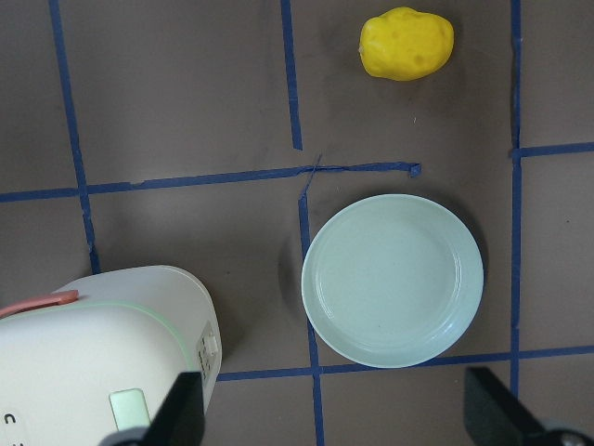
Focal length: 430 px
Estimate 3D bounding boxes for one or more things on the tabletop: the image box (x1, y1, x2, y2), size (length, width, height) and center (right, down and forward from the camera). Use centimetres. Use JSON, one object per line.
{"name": "yellow bell pepper", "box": [359, 7, 454, 81], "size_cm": [8.6, 6.3, 5.3], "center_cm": [10.5, -17.3, 42.3]}
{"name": "light green plate", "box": [302, 194, 484, 368], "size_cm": [19.6, 19.3, 2.0], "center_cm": [10.7, 6.6, 48.5]}

